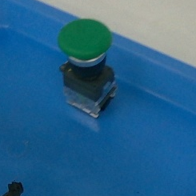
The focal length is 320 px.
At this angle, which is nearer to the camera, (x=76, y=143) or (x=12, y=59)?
(x=76, y=143)

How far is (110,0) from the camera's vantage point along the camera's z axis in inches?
14.90

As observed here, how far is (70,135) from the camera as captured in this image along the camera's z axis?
26.3 centimetres

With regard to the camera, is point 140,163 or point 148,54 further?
point 148,54

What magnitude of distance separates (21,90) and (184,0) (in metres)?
0.216

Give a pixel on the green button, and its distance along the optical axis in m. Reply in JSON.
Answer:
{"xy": [85, 39], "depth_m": 0.223}

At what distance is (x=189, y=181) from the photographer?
0.235 metres

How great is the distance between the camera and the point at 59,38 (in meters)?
0.226

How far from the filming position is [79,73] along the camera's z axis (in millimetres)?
240

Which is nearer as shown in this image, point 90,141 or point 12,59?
point 90,141

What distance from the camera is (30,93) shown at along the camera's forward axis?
0.291 metres

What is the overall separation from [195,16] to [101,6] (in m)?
0.106

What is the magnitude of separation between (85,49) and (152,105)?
91 mm

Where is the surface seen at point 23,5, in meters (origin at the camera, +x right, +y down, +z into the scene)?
(-0.070, -0.088, 0.325)

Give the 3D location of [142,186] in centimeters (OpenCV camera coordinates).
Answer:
(3.3, 6.7, 23.3)

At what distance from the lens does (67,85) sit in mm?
260

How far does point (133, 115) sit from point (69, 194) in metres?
0.086

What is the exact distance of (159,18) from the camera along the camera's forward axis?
35.7 centimetres
